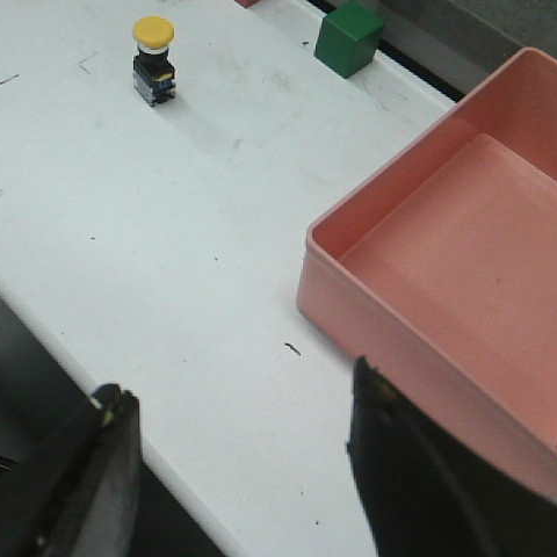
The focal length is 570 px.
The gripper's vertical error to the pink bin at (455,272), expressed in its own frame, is 11.1 cm down.
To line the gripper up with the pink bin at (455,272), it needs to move 19.0 cm right.
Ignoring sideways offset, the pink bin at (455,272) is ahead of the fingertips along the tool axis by 37.2 cm.
